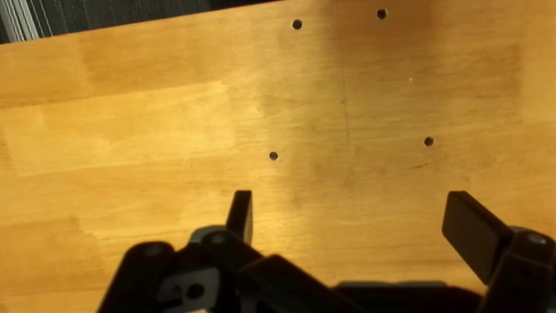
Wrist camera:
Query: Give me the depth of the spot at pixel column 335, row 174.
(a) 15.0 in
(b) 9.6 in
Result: a
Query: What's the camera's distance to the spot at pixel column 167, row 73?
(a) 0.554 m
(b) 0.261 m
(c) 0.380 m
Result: c
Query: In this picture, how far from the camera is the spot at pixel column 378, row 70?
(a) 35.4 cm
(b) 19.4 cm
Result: a
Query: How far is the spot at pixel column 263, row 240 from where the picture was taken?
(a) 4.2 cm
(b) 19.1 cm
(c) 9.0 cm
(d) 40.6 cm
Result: d
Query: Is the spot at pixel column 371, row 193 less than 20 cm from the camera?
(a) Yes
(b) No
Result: b
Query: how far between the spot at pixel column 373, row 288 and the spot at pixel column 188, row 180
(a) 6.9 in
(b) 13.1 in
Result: b
